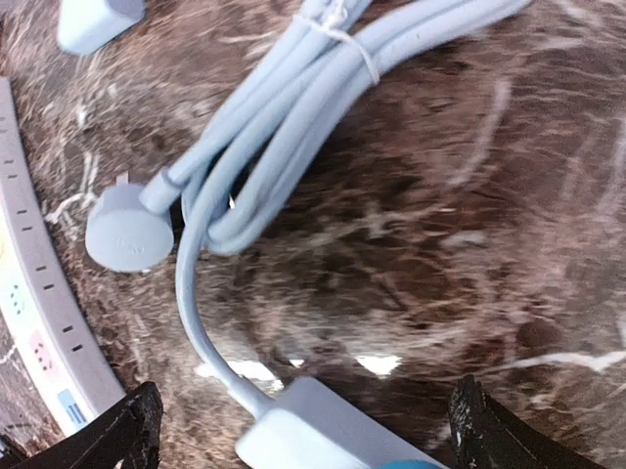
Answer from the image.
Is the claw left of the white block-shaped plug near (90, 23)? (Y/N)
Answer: N.
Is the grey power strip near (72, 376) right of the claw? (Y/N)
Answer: N.
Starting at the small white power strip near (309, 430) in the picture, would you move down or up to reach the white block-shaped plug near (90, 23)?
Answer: Up.
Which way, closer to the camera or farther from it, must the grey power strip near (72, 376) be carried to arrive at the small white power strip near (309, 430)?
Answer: Closer.
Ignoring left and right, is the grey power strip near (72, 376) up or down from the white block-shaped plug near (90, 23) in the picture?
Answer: Down.
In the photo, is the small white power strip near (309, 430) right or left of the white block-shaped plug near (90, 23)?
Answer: Right.
